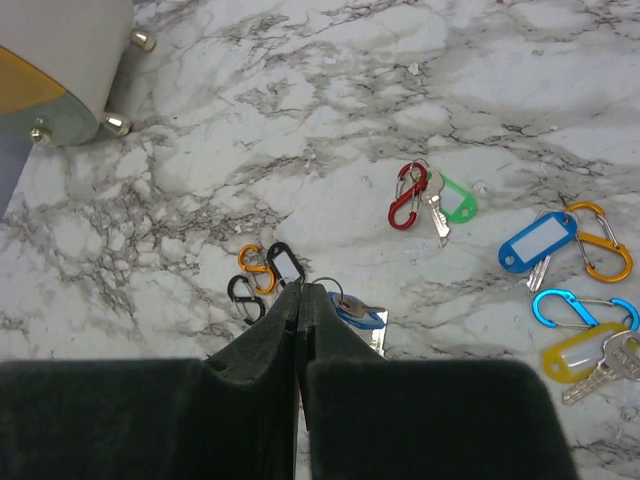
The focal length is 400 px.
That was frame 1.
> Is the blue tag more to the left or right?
Right.
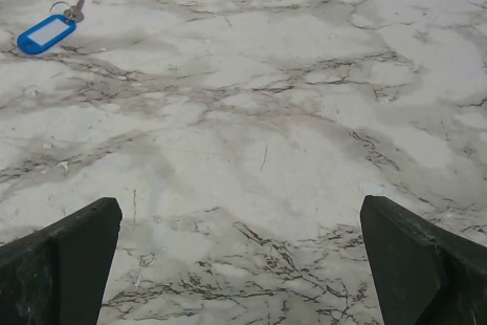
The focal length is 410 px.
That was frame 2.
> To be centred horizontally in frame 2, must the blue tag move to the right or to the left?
Right.
